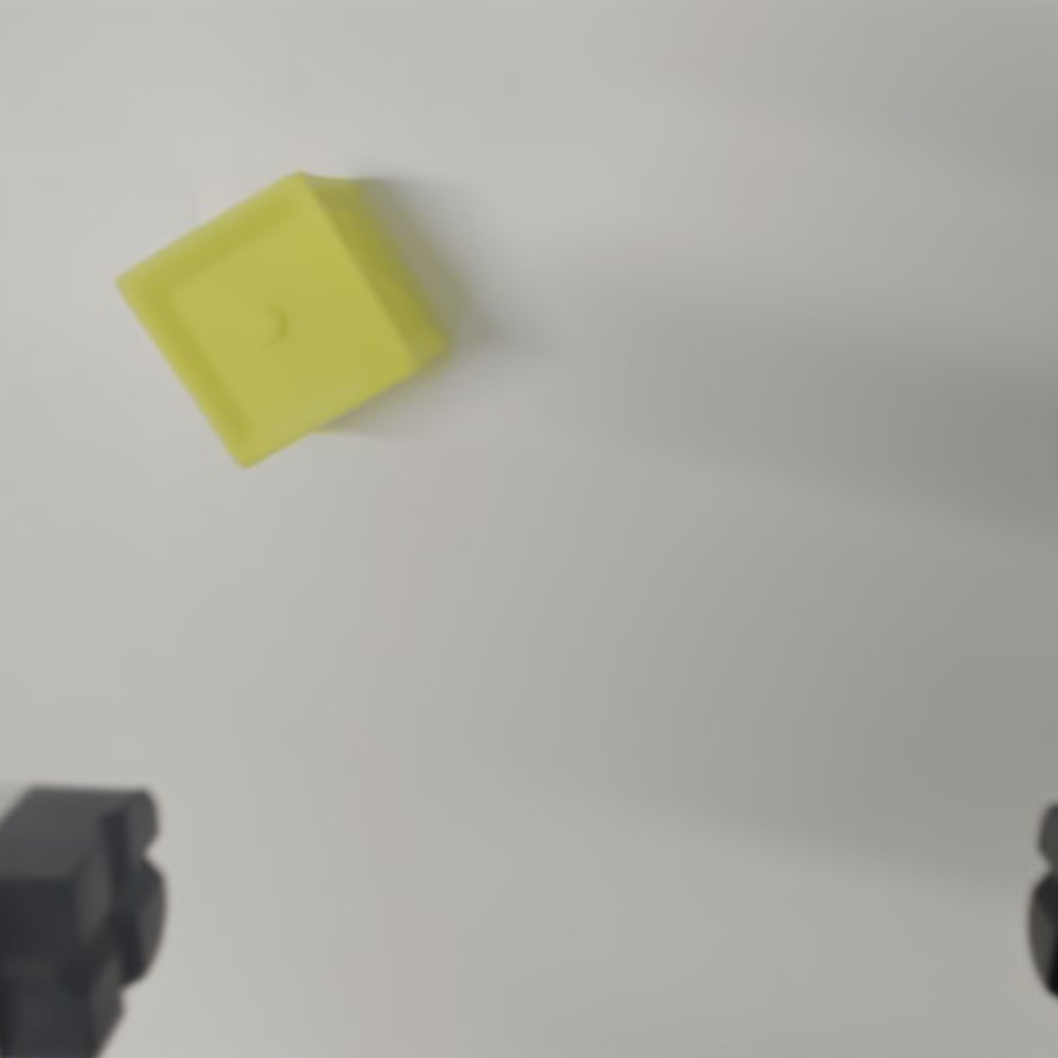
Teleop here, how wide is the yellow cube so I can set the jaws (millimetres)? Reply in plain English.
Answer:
Around 67 millimeters, I'd say.
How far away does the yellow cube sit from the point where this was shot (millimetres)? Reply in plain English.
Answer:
Somewhere near 279 millimeters.
